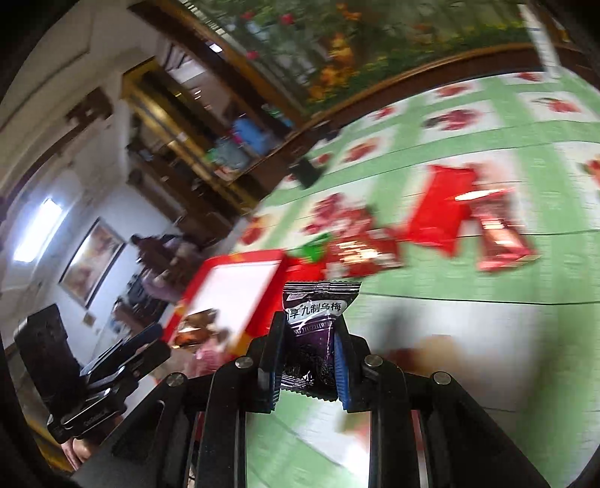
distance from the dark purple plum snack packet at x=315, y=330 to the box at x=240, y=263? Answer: approximately 313 millimeters
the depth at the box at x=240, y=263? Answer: approximately 396 millimeters
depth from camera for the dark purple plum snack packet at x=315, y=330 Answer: approximately 108 millimeters
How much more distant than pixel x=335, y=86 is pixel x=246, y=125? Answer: approximately 440 millimeters
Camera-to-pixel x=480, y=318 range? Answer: approximately 115 millimeters
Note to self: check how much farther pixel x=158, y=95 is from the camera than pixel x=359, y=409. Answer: approximately 1446 millimeters
